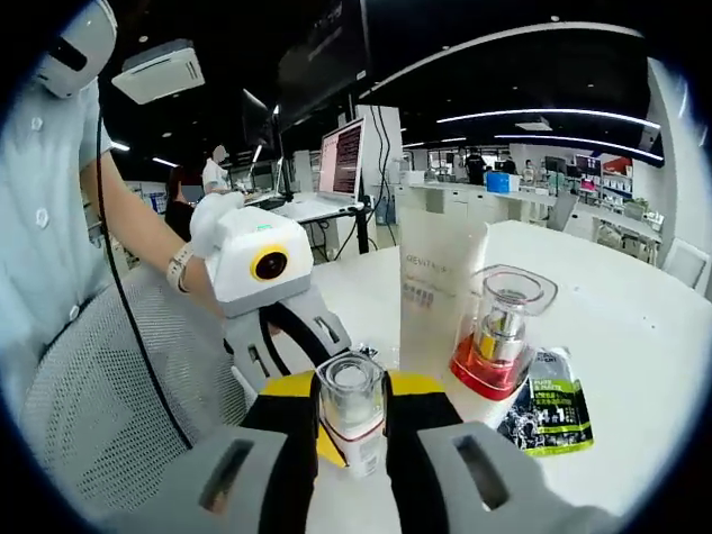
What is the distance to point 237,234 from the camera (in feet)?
0.423

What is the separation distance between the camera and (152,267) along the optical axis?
211 millimetres

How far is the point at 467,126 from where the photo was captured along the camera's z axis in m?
4.398

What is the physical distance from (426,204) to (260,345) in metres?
3.789

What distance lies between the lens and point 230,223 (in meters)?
0.136

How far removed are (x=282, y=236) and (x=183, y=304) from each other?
0.225m

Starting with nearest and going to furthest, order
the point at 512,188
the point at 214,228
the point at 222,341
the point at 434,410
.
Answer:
the point at 434,410 < the point at 214,228 < the point at 222,341 < the point at 512,188

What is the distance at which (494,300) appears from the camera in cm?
8.2

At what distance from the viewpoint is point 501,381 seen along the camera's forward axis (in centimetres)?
7.9

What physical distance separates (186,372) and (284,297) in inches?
5.98

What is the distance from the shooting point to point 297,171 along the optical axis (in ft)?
16.920

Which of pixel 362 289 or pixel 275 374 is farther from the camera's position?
pixel 362 289

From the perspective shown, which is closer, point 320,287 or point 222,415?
point 222,415

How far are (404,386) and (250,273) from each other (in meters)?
0.109

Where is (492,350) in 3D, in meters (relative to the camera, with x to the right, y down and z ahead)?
(0.058, 0.035, 0.084)

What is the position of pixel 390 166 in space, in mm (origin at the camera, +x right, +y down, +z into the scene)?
(601, -1717, 3784)

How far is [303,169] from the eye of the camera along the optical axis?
517.8 centimetres

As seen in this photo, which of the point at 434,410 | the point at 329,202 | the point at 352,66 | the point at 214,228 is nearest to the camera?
the point at 434,410

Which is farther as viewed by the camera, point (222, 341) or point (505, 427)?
point (222, 341)

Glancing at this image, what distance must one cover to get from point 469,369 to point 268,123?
182.6cm

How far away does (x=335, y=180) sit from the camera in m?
0.699

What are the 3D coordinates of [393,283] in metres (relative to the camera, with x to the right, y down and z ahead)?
(0.073, 0.033, 0.459)

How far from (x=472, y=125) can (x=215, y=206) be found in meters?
6.036
